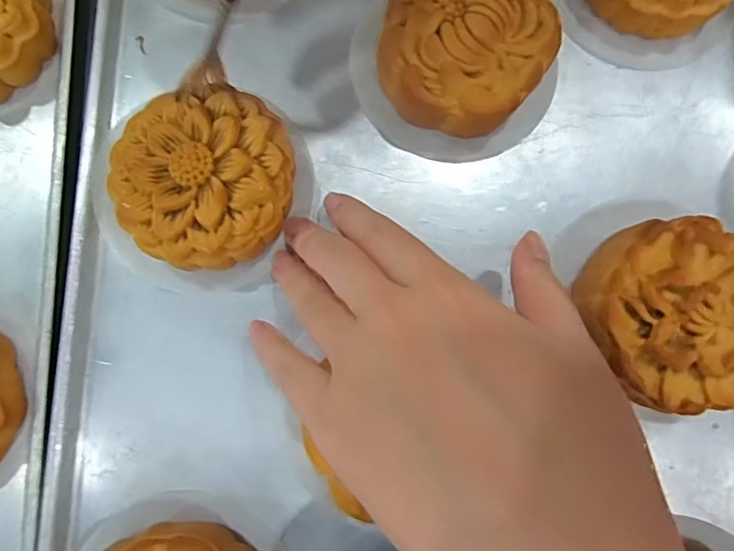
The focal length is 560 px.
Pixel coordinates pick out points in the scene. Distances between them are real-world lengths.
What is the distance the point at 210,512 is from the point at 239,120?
16.2 cm

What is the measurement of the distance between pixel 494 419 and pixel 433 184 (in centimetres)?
13.9

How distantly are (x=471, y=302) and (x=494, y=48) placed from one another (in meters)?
0.118

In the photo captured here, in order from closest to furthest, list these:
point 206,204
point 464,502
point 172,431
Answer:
point 464,502 → point 206,204 → point 172,431

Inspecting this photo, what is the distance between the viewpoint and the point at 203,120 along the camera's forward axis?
0.217 m

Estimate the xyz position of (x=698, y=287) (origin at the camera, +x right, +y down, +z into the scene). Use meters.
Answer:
(0.126, 0.004, 0.222)

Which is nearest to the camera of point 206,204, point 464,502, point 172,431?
point 464,502

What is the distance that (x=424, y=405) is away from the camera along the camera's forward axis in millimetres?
149

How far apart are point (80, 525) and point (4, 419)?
5.4cm

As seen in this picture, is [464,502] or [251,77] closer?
[464,502]

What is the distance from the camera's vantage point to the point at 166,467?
233 millimetres

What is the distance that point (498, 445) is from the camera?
0.138 m

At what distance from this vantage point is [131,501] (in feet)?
0.751

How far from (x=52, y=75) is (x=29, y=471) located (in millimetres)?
175

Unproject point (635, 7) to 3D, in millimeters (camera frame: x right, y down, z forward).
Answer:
(121, -121, 251)

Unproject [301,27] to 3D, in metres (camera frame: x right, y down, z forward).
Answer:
(-0.032, -0.120, 0.258)

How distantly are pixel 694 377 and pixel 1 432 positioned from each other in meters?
0.268

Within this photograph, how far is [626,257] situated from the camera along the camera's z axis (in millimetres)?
224

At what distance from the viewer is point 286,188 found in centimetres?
22.2

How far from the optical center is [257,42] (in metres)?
0.253

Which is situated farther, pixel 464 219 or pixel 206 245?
pixel 464 219

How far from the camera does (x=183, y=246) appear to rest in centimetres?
21.4
